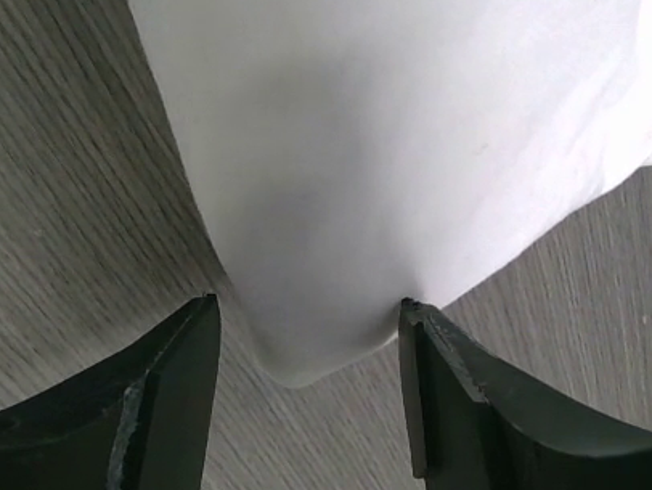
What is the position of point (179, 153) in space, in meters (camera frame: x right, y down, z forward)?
(-0.034, -0.021, 0.144)

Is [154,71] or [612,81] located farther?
[612,81]

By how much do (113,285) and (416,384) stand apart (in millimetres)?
75

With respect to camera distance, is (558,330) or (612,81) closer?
(612,81)

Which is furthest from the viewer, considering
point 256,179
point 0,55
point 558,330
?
point 558,330

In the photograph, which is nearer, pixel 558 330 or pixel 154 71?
pixel 154 71

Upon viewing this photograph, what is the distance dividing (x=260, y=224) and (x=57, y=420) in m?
0.080

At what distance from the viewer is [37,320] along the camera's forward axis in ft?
0.475

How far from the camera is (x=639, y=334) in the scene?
26.1 cm

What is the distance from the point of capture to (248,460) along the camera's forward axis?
7.55 inches

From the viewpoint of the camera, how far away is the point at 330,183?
0.147 m

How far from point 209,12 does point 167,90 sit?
0.019 meters

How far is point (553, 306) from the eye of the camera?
8.97 inches

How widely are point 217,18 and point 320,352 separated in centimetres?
8.7

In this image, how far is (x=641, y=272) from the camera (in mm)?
244

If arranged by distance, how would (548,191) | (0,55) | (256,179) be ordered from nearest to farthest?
(0,55) < (256,179) < (548,191)

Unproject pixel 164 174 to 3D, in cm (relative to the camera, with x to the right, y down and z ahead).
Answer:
(-3.7, -1.6, 14.4)

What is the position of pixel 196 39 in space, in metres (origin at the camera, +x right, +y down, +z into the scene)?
(-0.027, -0.043, 0.130)

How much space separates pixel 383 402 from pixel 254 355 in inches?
2.13

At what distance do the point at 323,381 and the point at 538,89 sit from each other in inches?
4.07

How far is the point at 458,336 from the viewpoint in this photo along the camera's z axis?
11.8 centimetres

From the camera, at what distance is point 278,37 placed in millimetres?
131

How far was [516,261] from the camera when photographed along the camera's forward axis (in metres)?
0.210
